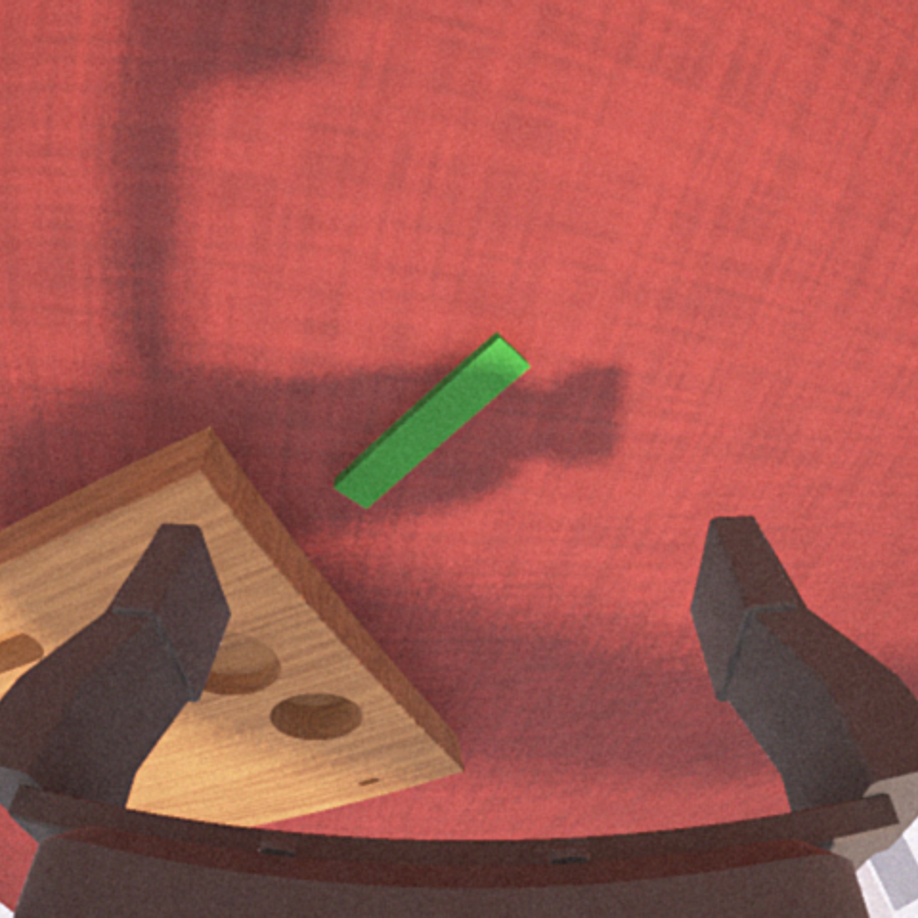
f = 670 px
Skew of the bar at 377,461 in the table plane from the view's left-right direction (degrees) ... 43
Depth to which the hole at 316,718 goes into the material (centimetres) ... 1.7
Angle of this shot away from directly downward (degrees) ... 39
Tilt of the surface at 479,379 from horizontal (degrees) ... 0
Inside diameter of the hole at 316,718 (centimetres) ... 3.6
